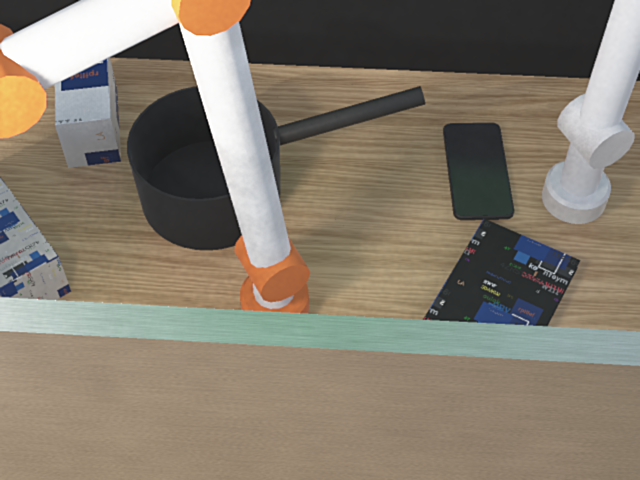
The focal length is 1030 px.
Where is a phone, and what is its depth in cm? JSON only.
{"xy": [477, 171], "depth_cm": 123.6}
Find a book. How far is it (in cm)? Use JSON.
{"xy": [504, 280], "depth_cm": 113.6}
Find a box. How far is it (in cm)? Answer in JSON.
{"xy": [89, 116], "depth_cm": 119.4}
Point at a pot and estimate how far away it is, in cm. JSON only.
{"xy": [195, 167], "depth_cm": 124.6}
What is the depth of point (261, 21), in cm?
173.3
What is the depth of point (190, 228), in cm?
114.5
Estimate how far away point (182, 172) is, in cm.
124.1
